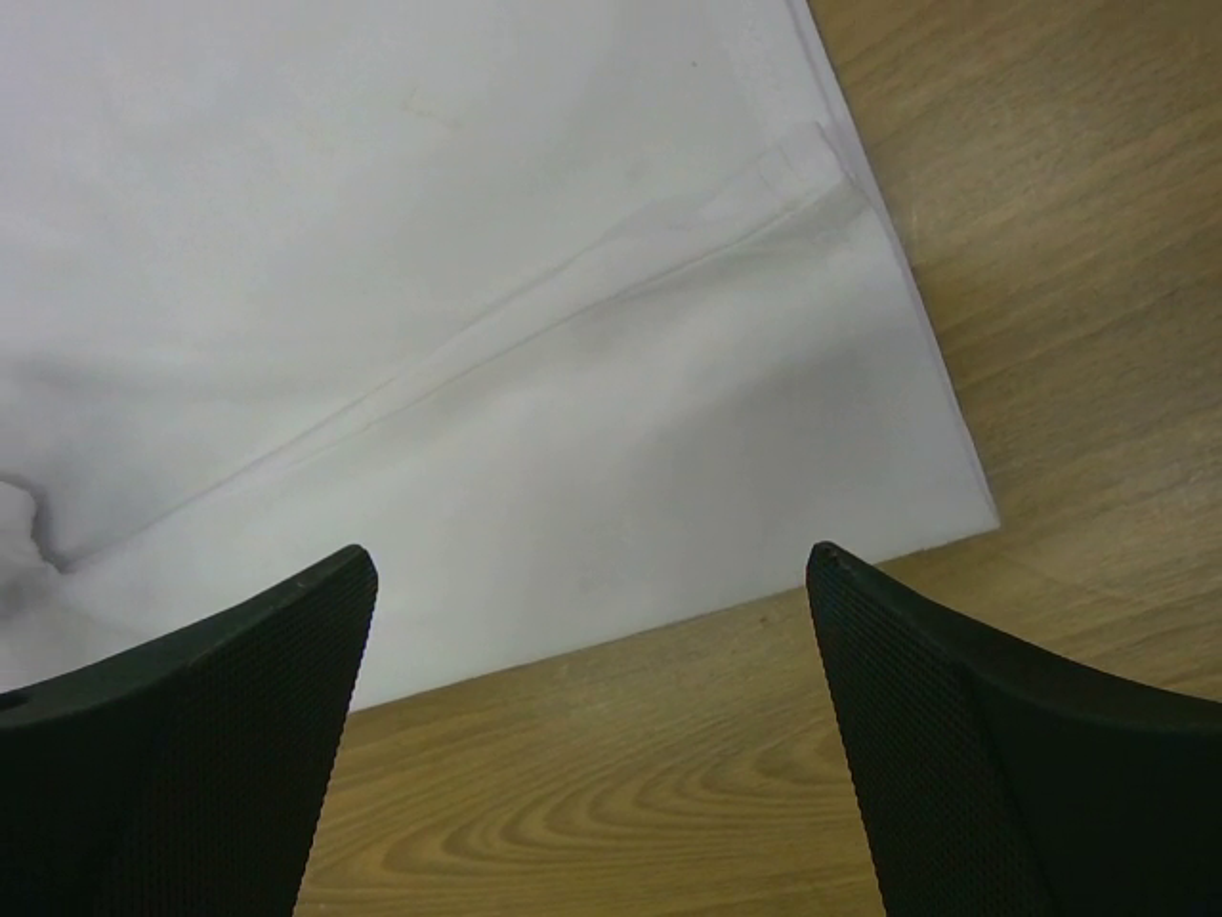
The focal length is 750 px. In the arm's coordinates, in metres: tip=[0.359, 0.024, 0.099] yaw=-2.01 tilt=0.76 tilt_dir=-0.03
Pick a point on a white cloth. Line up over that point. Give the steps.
White cloth: pixel (516, 297)
Where the gripper would land: (695, 477)
Error right in the image ≈ -0.057 m
Error up in the image ≈ 0.055 m
Image right, in the arm's axes = (cos(yaw), sin(yaw)) = (cos(-2.01), sin(-2.01)) = (-0.425, -0.905)
Image up, in the arm's axes = (-sin(yaw), cos(yaw)) = (0.905, -0.425)
Move = error right × image right + error up × image up = -0.057 × (-0.425, -0.905) + 0.055 × (0.905, -0.425) = (0.074, 0.028) m
New position = tip + move = (0.359, 0.024) + (0.074, 0.028) = (0.433, 0.052) m
Length of the move = √(0.074² + 0.028²) = 0.079 m
Lined up to begin with (within 0.02 m)? 0.079 ≥ 0.02, so no
